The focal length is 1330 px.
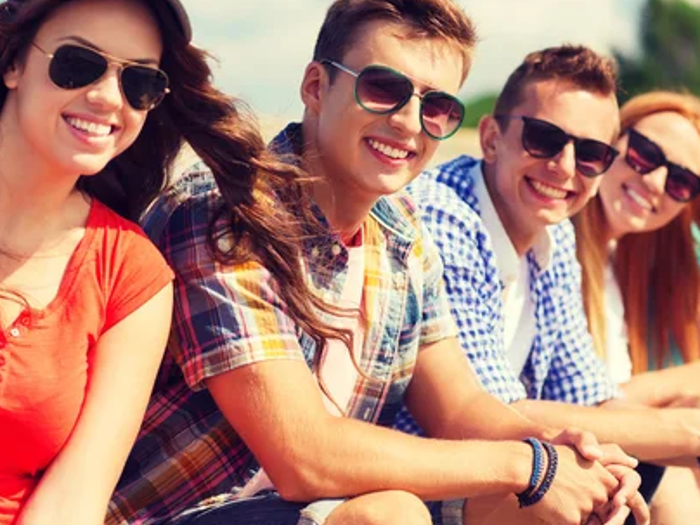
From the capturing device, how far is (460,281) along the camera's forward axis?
384cm

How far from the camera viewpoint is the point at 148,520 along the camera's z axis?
10.2 ft

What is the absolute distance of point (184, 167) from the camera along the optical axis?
3.18 m

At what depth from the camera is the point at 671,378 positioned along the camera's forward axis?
4500 millimetres

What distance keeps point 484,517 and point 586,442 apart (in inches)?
12.1

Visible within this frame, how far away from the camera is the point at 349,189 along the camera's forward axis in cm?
327

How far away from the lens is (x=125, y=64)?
266cm

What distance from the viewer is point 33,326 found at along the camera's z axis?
8.57 ft

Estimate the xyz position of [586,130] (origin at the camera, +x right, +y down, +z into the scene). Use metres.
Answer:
(0.74, -0.41, 4.16)

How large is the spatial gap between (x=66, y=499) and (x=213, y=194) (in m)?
0.76

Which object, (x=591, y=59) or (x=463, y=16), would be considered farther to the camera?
(x=591, y=59)

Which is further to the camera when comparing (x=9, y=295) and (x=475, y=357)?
(x=475, y=357)

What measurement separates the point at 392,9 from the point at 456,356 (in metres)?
0.92

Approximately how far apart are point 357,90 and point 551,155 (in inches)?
43.0

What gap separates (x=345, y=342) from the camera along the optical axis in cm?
316

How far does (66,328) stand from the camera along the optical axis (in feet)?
8.75

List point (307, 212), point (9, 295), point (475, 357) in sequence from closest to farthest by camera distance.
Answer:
point (9, 295)
point (307, 212)
point (475, 357)

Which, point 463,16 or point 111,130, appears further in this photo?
point 463,16

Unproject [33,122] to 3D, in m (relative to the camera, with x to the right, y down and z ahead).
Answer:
(-0.62, -0.28, 2.63)

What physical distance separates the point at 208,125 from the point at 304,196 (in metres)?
0.31

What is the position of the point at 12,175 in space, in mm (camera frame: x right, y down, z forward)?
(-677, -174, 2693)

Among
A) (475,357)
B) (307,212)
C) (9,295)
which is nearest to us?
(9,295)

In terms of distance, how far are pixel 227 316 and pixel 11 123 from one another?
62cm
